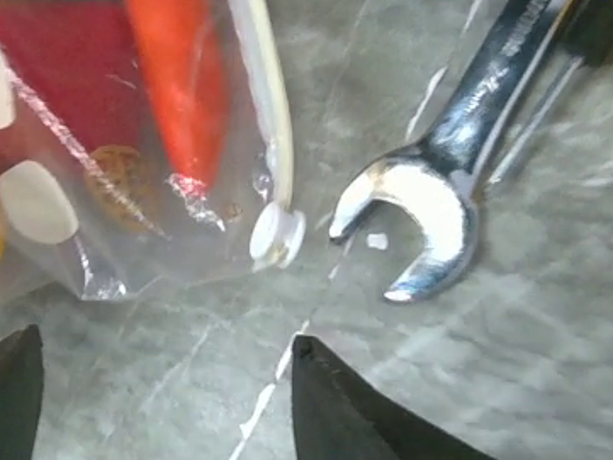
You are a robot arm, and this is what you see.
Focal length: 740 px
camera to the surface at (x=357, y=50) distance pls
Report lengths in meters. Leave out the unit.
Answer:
0.270
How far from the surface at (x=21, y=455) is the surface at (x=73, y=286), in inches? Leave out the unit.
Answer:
4.3
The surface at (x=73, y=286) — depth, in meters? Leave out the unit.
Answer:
0.226
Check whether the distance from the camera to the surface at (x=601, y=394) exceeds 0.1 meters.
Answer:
yep
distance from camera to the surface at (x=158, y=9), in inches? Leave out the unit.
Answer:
9.8
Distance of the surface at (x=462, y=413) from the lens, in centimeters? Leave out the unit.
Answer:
24.7
